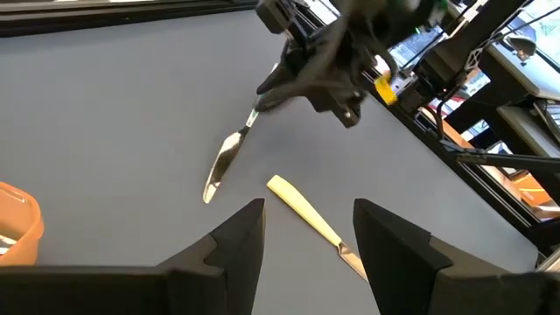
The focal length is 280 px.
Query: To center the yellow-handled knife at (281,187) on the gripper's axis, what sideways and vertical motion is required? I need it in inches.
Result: left by 0.5; down by 3.4
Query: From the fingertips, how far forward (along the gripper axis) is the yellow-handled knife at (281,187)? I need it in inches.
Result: 8.0
